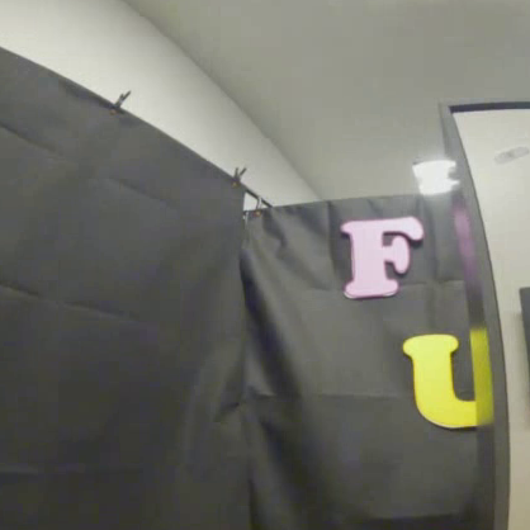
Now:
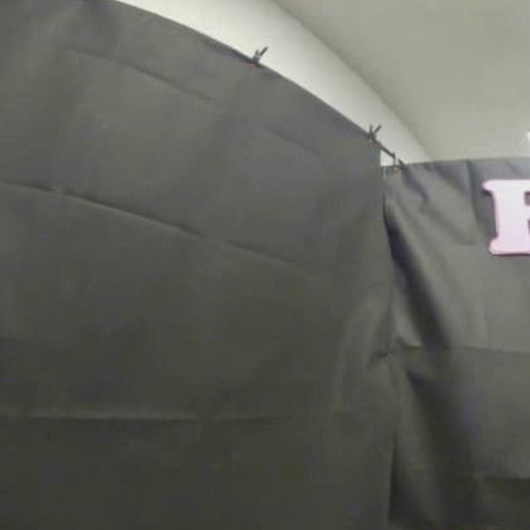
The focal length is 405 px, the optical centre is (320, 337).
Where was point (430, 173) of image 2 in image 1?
[290, 216]
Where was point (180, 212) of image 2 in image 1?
[17, 271]
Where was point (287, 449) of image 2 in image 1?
[133, 500]
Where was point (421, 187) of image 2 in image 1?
[280, 231]
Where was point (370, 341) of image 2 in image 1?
[221, 392]
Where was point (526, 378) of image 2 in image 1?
[382, 421]
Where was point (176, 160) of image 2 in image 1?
[18, 218]
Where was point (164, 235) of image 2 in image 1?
[0, 295]
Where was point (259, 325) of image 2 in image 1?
[94, 380]
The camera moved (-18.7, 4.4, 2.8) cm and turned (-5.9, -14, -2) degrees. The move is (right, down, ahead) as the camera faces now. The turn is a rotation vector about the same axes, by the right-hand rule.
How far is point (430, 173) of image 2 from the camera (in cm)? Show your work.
In image 1: (290, 216)
Lens distortion: too large to triangulate
Estimated depth ~ 169.1 cm
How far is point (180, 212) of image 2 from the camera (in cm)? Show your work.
In image 1: (17, 271)
Lens distortion: too large to triangulate
Estimated depth ~ 85.2 cm
